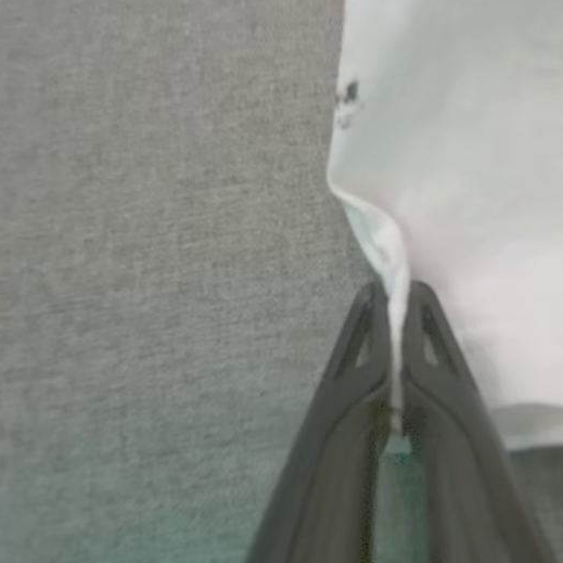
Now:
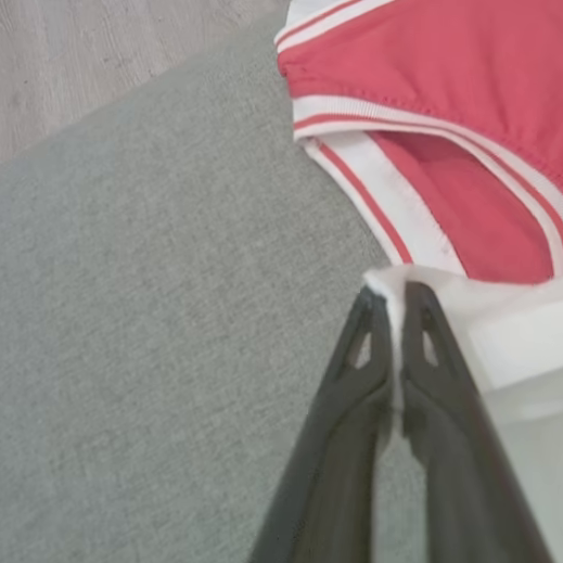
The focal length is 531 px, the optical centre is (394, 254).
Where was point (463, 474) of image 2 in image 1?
on the gripper
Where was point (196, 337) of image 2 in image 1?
out of view
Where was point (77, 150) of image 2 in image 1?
out of view
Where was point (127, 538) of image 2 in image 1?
out of view
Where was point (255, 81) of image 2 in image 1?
out of view
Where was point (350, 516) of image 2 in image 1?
on the gripper
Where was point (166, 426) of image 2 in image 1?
out of view
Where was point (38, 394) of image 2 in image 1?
out of view
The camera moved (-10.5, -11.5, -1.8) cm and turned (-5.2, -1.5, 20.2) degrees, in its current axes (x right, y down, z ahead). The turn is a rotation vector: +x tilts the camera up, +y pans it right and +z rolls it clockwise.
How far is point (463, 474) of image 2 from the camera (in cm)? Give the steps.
Match in image 1: it moves with the camera, so can't triangulate
Depth by eye ≈ 6.5 cm
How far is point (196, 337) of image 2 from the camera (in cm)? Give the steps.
Match in image 1: out of view, so can't triangulate
Depth by eye ≈ 19.6 cm
